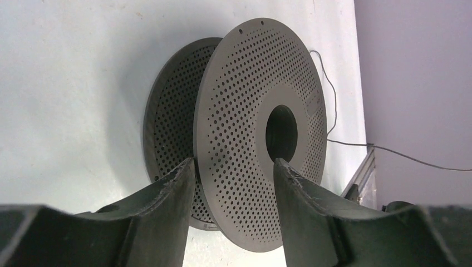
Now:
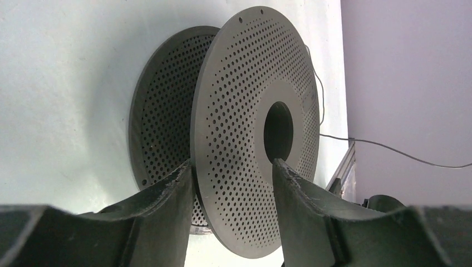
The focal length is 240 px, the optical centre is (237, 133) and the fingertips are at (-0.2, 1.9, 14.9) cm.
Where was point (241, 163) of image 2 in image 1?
[242, 160]
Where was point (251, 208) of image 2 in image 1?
[255, 208]
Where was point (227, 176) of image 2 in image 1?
[228, 172]
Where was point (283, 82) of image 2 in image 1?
[285, 86]
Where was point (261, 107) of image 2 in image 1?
[262, 109]
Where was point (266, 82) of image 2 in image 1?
[268, 87]
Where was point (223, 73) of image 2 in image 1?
[224, 79]
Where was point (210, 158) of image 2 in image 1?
[211, 155]
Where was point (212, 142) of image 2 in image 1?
[213, 140]
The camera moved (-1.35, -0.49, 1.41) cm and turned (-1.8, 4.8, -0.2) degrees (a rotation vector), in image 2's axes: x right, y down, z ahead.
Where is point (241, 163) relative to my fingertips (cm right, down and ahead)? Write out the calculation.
In image 1: (242, 160)
Lens distortion: small
With the camera's turn undone = (242, 160) rotated by (1.8, -4.8, 0.2) degrees = (222, 152)
Parallax in x = 222 - 241 = -19 px
Pixels from centre = 222 - 237 = -15 px
Depth = (focal length * move right - pixels from centre * move ahead) / parallax = (240 * (-1.35) - (-15) * 1.41) / (-19) = (-324 - (-21.15)) / (-19) = -302.85 / (-19) = 15.9 cm
Right of the camera = (x - centre x) * depth / focal length = (241 - 237) * 15.9 / 240 = 0.3 cm
Down from the camera = (y - centre y) * depth / focal length = (163 - 133) * 15.9 / 240 = 2.0 cm
From the fingertips = (right, down, depth) - fingertips = (0.3, 2.0, 15.9) - (-0.2, 1.9, 14.9) = (0.5, 0.1, 1.0) cm
Between the fingers? maybe
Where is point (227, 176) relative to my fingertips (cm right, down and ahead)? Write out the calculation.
In image 1: (228, 172)
Lens distortion: small
With the camera's turn undone = (228, 172) rotated by (1.8, -4.8, 0.2) degrees = (208, 164)
Parallax in x = 208 - 227 = -19 px
Pixels from centre = 208 - 237 = -29 px
Depth = (focal length * move right - pixels from centre * move ahead) / parallax = (240 * (-1.35) - (-29) * 1.41) / (-19) = (-324 - (-40.89)) / (-19) = -283.11 / (-19) = 14.9 cm
Right of the camera = (x - centre x) * depth / focal length = (227 - 237) * 14.9 / 240 = -0.6 cm
Down from the camera = (y - centre y) * depth / focal length = (176 - 133) * 14.9 / 240 = 2.7 cm
From the fingertips = (right, down, depth) - fingertips = (-0.6, 2.7, 14.9) - (-0.2, 1.9, 14.9) = (-0.4, 0.8, 0.0) cm
Between the fingers? yes
